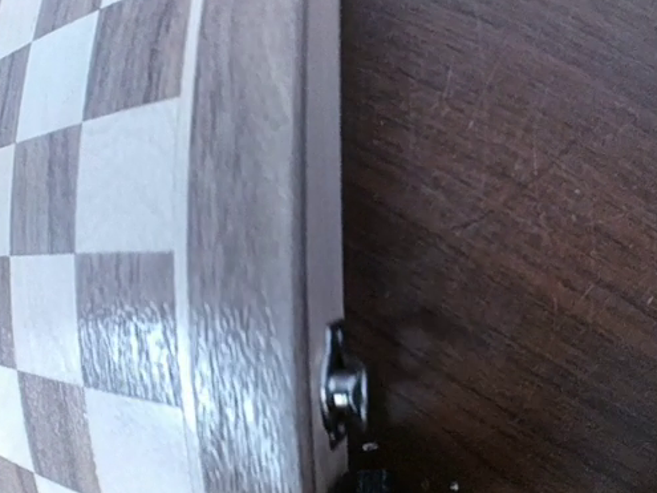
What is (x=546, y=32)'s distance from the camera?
0.278 feet

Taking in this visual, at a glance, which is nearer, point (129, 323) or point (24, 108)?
point (129, 323)

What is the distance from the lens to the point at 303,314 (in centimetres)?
7.9

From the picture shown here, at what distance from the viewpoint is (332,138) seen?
0.093 m

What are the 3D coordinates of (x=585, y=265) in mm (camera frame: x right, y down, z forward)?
(53, 4, 82)

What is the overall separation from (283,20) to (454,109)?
41mm

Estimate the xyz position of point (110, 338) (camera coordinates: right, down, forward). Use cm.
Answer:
(-5.1, 2.1, 9.6)

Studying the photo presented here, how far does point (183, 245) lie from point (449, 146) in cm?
5.9

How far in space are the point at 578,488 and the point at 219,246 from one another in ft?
0.305

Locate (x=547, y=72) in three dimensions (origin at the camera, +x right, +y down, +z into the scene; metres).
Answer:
(0.047, -0.038, 0.085)

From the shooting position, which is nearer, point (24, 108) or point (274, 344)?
point (274, 344)

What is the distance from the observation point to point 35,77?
11.5cm

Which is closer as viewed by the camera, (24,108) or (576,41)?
(576,41)

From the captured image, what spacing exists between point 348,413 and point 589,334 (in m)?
0.052

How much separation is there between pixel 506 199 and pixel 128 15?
0.106 meters

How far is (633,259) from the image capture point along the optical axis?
7.8 centimetres

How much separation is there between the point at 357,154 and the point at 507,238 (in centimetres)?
3.7

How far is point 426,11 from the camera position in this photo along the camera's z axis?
0.094m

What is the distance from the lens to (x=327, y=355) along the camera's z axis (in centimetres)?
8.4

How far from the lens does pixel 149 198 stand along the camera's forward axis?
0.304 ft

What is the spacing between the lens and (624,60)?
0.079 metres
